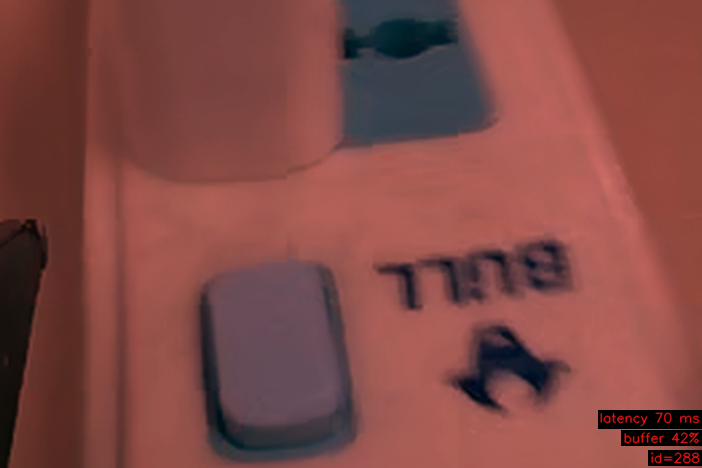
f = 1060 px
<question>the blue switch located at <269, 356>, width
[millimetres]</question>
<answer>~12 mm</answer>
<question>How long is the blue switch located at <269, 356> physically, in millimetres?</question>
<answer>~17 mm</answer>
